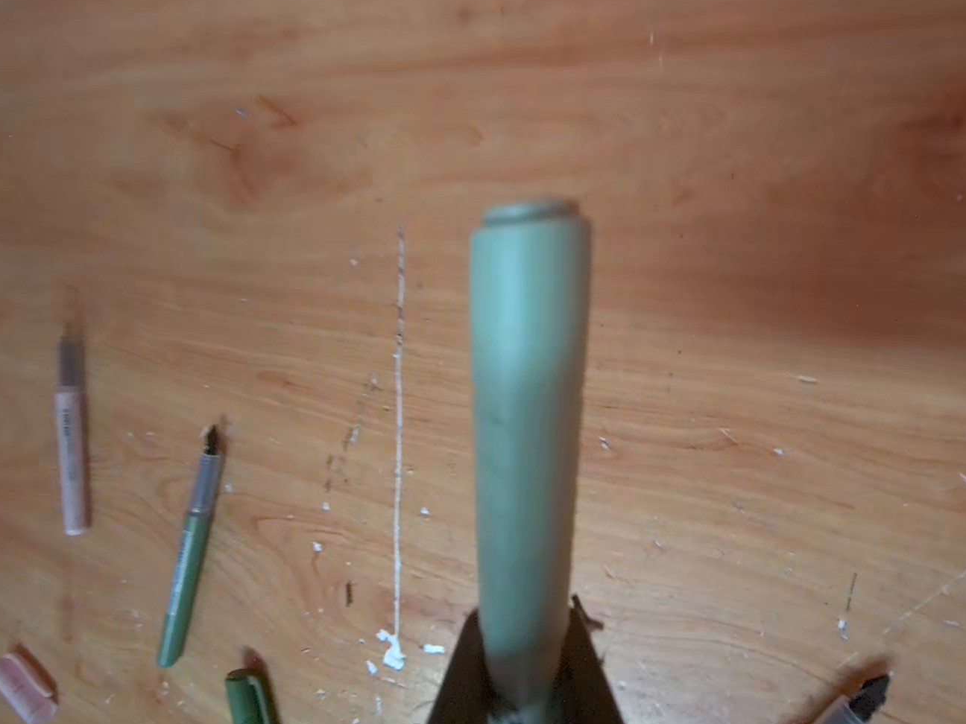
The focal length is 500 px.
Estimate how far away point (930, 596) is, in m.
0.147
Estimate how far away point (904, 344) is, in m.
0.152
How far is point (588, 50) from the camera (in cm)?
19.6
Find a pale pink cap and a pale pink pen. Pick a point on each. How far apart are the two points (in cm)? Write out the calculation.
Pale pink cap: at (22, 689), depth ≈ 30.9 cm
Pale pink pen: at (72, 451), depth ≈ 30.4 cm
Difference across the image ≈ 14.4 cm
Depth difference = 30.9 - 30.4 = 0.5 cm
Distance = √(difference across the image² + depth difference²) = √(14.4² + 0.5²) = 14.4 cm
